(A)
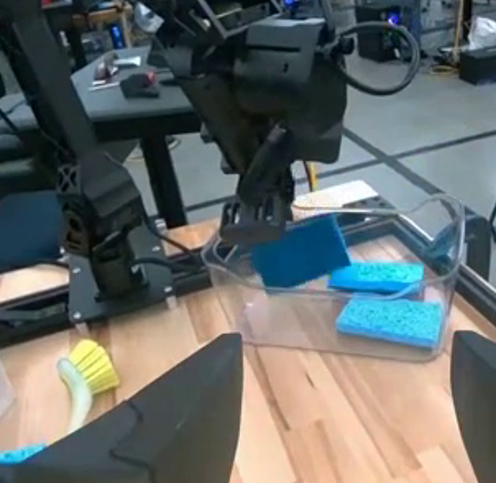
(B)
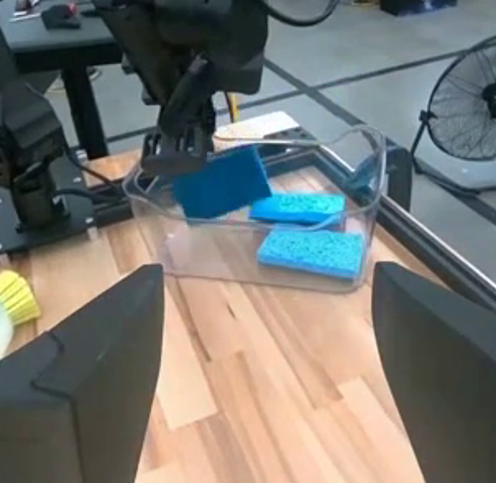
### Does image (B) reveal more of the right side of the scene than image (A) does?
yes

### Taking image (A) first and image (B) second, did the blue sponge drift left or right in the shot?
left

